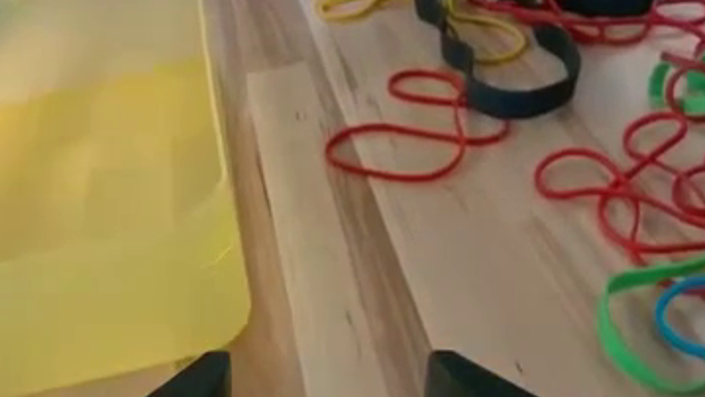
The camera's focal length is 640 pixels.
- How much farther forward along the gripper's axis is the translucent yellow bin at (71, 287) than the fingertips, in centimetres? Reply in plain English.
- The approach depth from the fingertips to the translucent yellow bin at (71, 287) is about 7.9 cm.
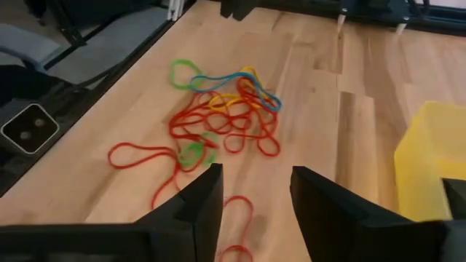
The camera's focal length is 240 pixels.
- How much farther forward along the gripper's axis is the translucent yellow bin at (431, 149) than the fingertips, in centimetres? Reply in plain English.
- The approach depth from the fingertips to the translucent yellow bin at (431, 149) is about 8.4 cm.
